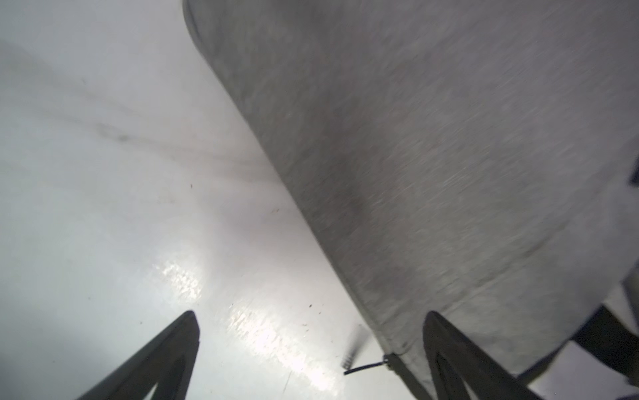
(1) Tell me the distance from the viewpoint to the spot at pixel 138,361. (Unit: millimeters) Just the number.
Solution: 65
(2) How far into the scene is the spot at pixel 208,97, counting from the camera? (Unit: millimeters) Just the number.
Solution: 141
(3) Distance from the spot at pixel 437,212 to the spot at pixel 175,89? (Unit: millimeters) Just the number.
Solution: 178
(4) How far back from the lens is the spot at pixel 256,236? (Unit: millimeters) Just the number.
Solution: 149
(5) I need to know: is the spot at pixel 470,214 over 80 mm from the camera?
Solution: Yes
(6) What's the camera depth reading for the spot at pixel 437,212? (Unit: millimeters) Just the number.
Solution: 142
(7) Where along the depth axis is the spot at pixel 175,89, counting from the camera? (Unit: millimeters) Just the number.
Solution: 137
